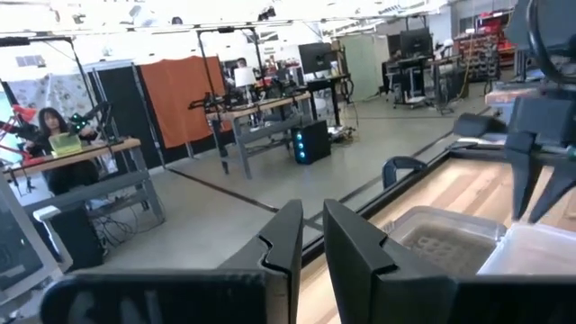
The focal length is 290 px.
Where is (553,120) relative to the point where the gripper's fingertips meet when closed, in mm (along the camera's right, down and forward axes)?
(224, -58, 146)

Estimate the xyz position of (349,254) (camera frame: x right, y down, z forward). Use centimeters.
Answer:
(1.6, 2.4, 7.6)

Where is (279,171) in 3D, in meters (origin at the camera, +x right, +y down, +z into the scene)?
(-0.139, 0.095, 3.866)

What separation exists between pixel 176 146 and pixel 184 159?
60.1 cm

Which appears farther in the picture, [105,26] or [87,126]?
[105,26]

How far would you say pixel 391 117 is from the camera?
5161 millimetres

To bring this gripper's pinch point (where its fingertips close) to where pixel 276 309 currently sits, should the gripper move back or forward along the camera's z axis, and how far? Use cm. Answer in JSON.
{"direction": "back", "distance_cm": 6.4}

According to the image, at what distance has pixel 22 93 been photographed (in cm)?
364.8

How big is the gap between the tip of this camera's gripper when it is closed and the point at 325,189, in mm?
2942

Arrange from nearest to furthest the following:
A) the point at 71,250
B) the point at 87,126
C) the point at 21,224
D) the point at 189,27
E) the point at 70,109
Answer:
the point at 21,224, the point at 71,250, the point at 87,126, the point at 70,109, the point at 189,27

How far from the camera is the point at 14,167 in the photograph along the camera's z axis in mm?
2284

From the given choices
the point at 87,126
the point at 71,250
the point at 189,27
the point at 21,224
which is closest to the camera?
the point at 21,224

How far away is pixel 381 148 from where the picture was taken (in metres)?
3.806

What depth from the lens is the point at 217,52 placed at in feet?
15.712

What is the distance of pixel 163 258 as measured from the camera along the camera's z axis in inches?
91.01

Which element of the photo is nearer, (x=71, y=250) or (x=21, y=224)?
(x=21, y=224)

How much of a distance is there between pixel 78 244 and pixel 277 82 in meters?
2.722

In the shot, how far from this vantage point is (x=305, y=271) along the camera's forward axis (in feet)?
1.410

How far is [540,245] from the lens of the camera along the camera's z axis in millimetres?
379

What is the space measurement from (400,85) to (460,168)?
5394 millimetres

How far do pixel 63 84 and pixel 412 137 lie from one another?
4.756m

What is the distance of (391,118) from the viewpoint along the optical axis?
510.3cm

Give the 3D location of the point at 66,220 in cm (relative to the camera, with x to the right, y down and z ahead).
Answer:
(-168.9, 42.1, 217.6)

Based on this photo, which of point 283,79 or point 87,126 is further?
point 283,79

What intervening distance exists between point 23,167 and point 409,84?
5634mm

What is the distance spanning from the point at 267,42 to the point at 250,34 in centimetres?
32.5

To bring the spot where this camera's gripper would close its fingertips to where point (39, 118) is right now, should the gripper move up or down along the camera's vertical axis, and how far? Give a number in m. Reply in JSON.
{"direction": "up", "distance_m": 0.437}
